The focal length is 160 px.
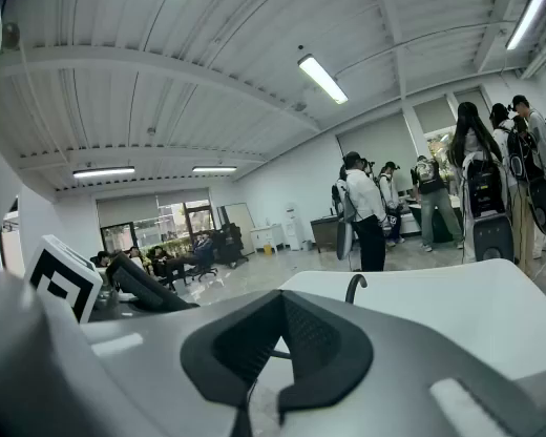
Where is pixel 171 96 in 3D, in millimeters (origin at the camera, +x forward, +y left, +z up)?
(1527, 1292, 1520)

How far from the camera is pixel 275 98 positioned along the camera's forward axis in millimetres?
2066

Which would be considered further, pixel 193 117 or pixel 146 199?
pixel 146 199

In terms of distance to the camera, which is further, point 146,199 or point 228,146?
point 146,199

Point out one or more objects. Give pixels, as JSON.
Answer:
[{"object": "tub", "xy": [448, 294]}]

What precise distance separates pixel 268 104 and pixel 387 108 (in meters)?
2.377

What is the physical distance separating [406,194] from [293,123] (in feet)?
8.873

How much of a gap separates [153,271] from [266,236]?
2.987m

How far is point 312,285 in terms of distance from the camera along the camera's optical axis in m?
1.032

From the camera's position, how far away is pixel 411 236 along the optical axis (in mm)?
2420

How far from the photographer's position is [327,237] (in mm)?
3136

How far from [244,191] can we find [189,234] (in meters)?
2.205

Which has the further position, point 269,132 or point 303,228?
point 303,228

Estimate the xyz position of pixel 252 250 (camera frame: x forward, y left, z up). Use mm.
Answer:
(4975, 651, -1013)

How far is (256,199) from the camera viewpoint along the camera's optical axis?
4923mm

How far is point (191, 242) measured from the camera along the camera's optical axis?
15.045 feet

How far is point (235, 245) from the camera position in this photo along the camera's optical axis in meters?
4.118

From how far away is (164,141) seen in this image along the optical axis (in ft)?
7.812
